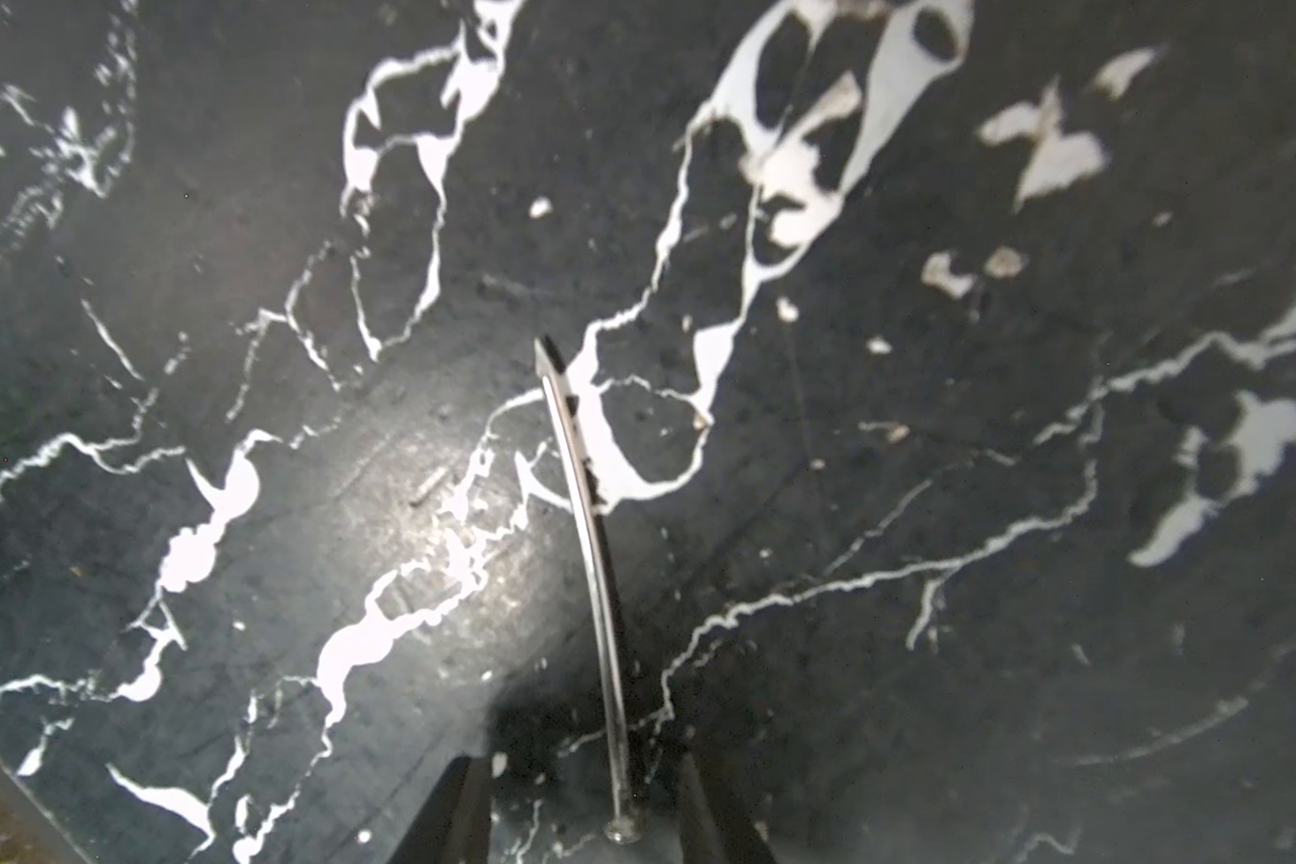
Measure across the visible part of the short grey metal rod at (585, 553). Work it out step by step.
Real span ≈ 7.6 cm
Edge pixels: (557, 362), (629, 842)
Apparent span = √((629 - 557)² + (842 - 362)²) = 485 px
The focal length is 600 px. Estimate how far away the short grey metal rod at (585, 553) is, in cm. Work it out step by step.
Distance = focal length · real span / apparent span = 600 · 7.6 / 485 = 9.4 cm
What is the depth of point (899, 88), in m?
0.08
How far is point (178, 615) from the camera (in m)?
0.11
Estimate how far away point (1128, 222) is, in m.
0.08
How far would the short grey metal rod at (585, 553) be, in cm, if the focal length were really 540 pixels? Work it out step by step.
Distance = focal length · real span / apparent span = 540 · 7.6 / 485 = 8.5 cm
